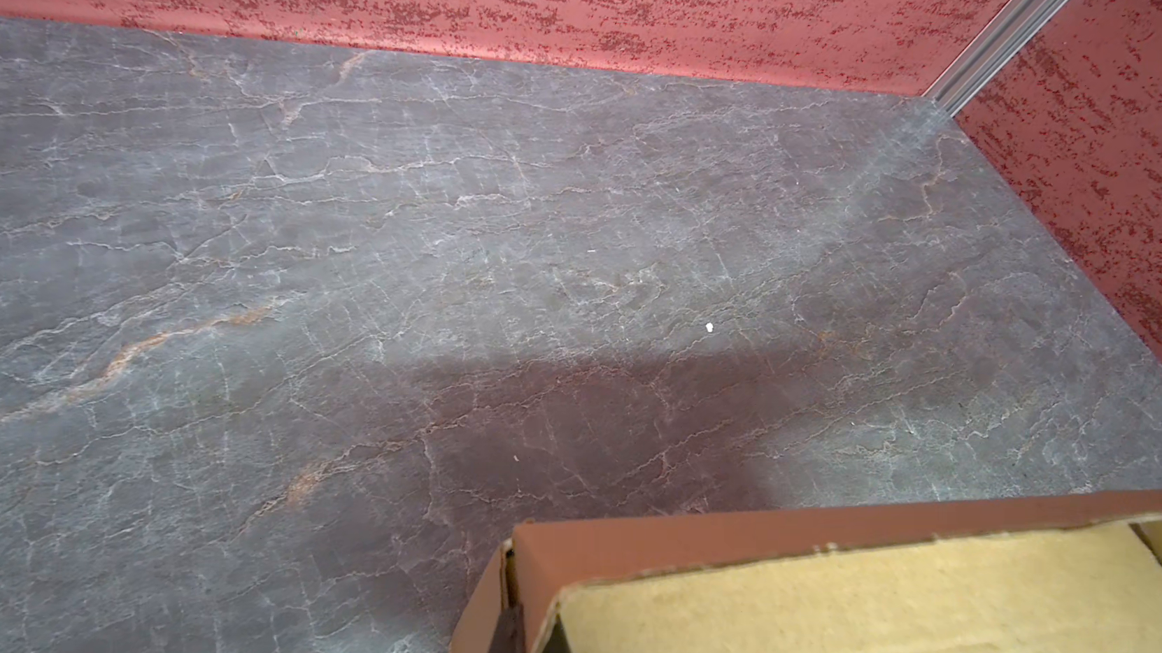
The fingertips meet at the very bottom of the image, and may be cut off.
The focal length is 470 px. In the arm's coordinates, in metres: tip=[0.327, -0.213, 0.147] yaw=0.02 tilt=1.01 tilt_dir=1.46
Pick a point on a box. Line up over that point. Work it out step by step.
Box: pixel (1047, 584)
Going straight down, the gripper lands at: (459, 649)
Offset right in the image ≈ 0.141 m
Offset up in the image ≈ 0.011 m
Image right, in the arm's axes = (cos(yaw), sin(yaw)) = (cos(0.02), sin(0.02)) = (1.000, 0.020)
Image up, in the arm's axes = (-sin(yaw), cos(yaw)) = (-0.020, 1.000)
Move = offset right * image right + offset up * image up = 0.141 * (1.000, 0.020) + 0.011 * (-0.020, 1.000) = (0.141, 0.014) m
Goal = tip + move = (0.327, -0.213) + (0.141, 0.014) = (0.468, -0.199) m
Length of the move = sqrt(0.141^2 + 0.014^2) = 0.142 m
Already lined up (within 0.02 m)? 0.142 >= 0.02, so no
